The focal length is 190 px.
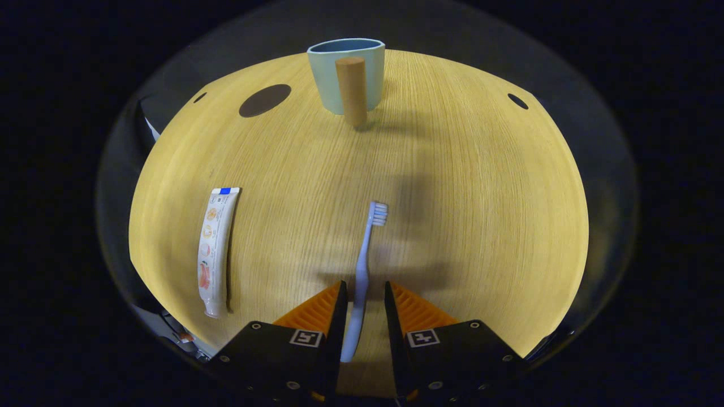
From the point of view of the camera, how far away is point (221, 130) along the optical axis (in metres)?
0.197

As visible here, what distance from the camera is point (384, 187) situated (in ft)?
0.526

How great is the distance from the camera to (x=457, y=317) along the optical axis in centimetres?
12.4

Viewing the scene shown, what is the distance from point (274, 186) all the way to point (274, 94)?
19.5 centimetres

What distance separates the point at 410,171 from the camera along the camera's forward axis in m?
0.164

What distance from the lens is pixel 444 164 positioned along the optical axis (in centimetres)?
16.5

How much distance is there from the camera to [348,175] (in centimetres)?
16.5

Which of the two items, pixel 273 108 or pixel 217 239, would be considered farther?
pixel 273 108

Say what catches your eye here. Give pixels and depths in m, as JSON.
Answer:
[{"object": "wooden desktop", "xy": [481, 198], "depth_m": 0.154}, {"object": "light blue cup", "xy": [346, 76], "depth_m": 0.099}, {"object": "dark round coaster", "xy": [264, 100], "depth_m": 0.207}, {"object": "pale blue toothbrush", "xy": [365, 249], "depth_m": 0.145}, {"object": "white toothpaste tube", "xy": [214, 249], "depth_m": 0.133}]

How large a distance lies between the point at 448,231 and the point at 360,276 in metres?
0.088

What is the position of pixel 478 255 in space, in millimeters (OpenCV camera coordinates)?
(108, 49, 140)

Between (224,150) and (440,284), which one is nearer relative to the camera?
(440,284)

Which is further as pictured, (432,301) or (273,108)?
(273,108)

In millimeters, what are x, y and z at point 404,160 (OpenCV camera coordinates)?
(40, -53, 167)

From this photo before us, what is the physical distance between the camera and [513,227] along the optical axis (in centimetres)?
14.4

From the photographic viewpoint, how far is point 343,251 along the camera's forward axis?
0.482ft

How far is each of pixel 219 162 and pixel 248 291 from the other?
18.6 centimetres

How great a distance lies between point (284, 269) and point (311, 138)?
153 mm
